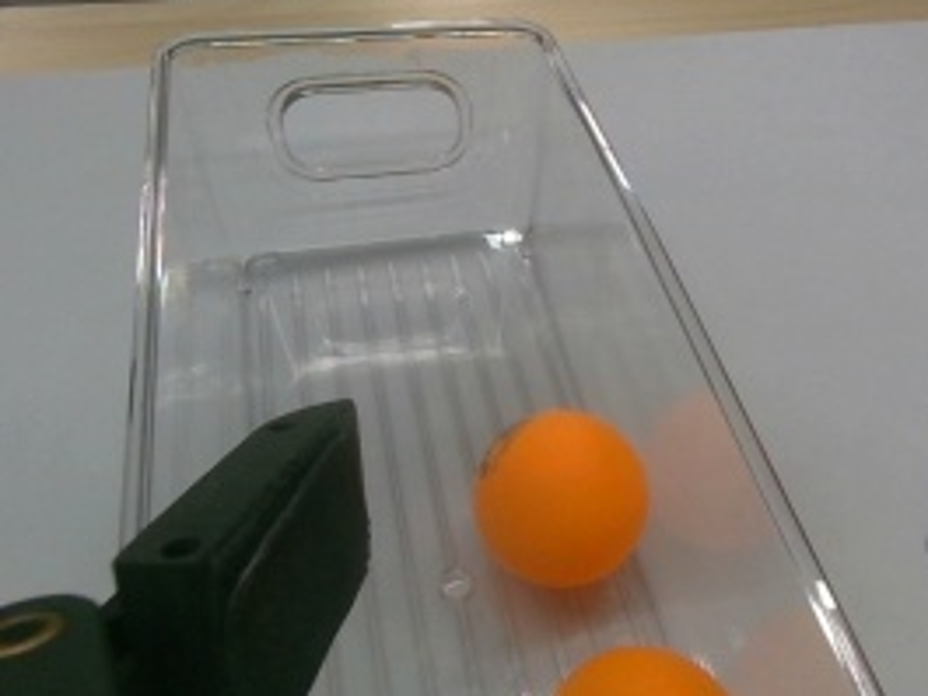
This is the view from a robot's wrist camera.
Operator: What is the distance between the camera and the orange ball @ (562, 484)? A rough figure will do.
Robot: 0.16 m
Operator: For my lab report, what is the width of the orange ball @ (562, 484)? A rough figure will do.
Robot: 0.04 m
